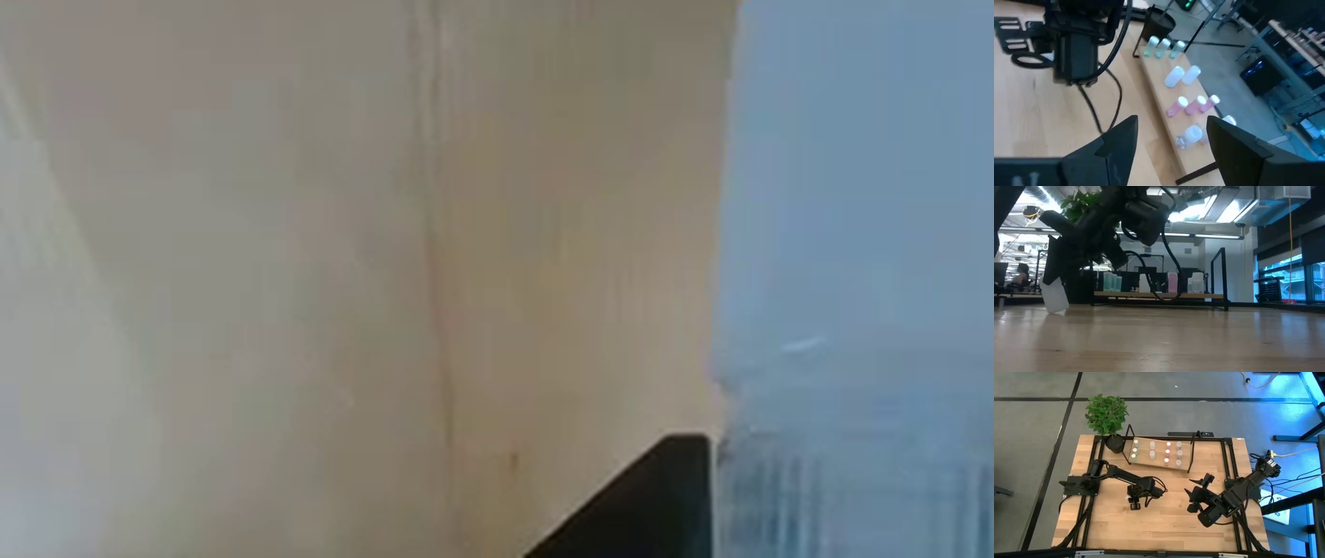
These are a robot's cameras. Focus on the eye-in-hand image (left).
<question>How far does the camera sit from the pale white medicine bottle at pixel (893,165)?</question>
<answer>Around 10.0 centimetres</answer>
<question>I'm wondering how far point (375,320) is from point (943,93).</question>
<answer>Around 10.5 centimetres</answer>
<question>which is nearer, point (203,502) or point (943,93)</question>
<answer>Point (943,93)</answer>
<question>Distance from point (153,172) to the pale white medicine bottle at pixel (893,165)?</question>
<answer>Around 10.2 centimetres</answer>
<question>What's nearer the camera in this picture, point (356,480) or point (591,59)?</question>
<answer>Point (591,59)</answer>
